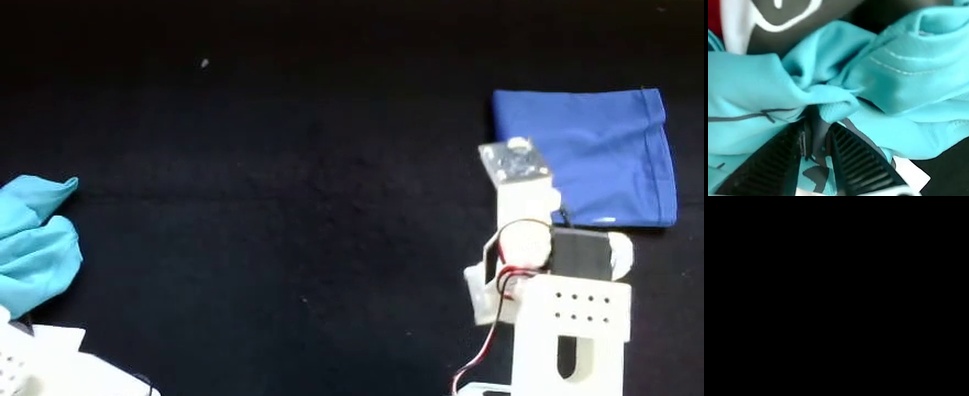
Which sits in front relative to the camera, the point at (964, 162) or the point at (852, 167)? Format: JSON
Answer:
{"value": "point at (852, 167)"}
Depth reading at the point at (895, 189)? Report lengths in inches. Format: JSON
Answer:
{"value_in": 3}
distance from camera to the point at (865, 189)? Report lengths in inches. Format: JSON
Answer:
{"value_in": 3}
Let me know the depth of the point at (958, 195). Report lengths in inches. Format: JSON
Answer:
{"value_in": 8}
